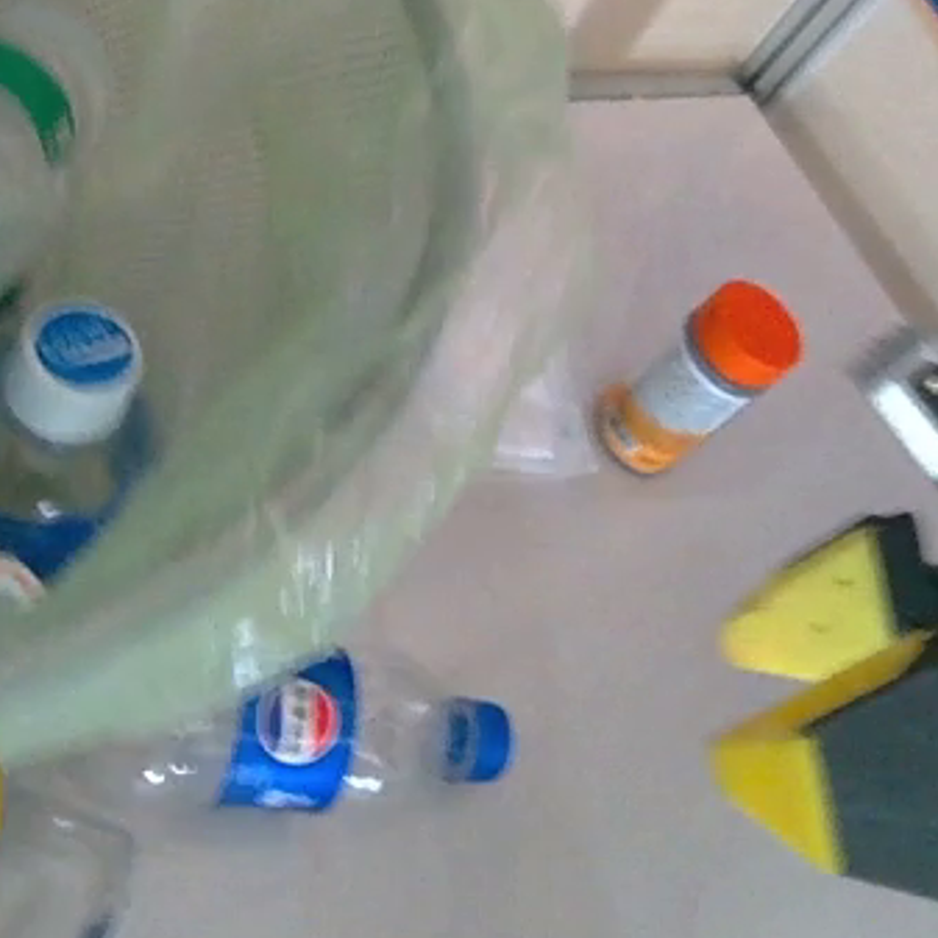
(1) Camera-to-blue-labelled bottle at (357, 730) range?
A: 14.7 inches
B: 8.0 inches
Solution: A: 14.7 inches
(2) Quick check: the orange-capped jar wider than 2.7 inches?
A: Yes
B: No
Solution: B: No
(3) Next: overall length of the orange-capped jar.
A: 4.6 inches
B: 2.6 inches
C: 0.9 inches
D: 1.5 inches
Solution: A: 4.6 inches
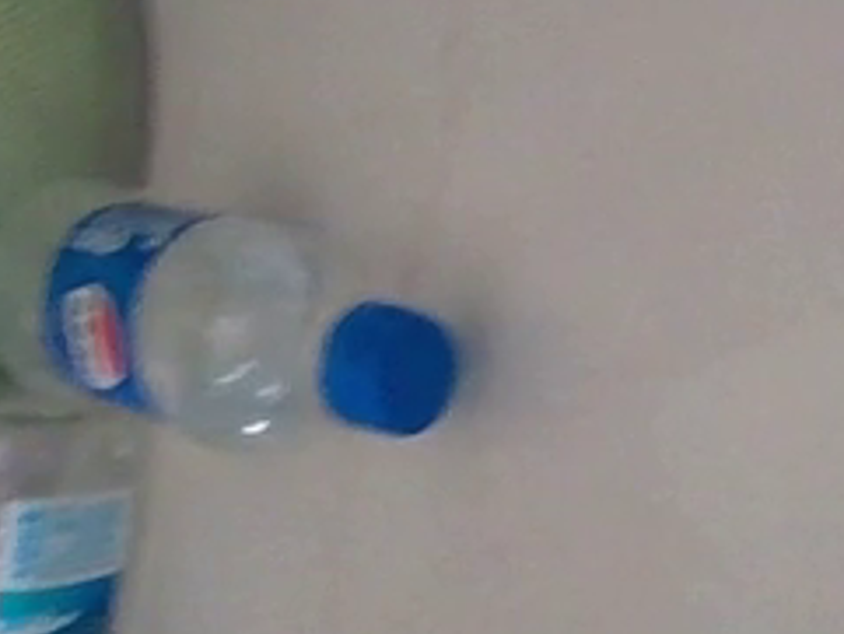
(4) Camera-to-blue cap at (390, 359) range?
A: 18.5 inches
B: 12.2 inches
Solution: B: 12.2 inches
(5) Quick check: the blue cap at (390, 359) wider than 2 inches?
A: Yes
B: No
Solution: B: No
